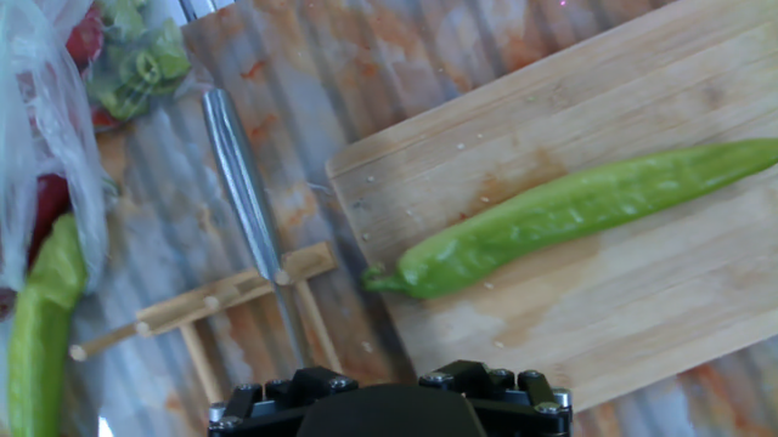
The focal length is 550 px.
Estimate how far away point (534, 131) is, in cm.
38.7
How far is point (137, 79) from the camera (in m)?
0.404
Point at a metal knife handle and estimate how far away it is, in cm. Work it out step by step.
Pixel: (234, 153)
Edge pixels: (244, 233), (273, 223)
Apparent size = sqrt((273 - 244)^2 + (233 - 223)^2) = 31 px
True size ≈ 1.8 cm
Depth = focal length * true size / apparent size = 550 * 1.8 / 31 = 31.9 cm
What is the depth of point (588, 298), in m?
0.386
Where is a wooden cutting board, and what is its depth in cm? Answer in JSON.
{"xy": [641, 299], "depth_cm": 38.3}
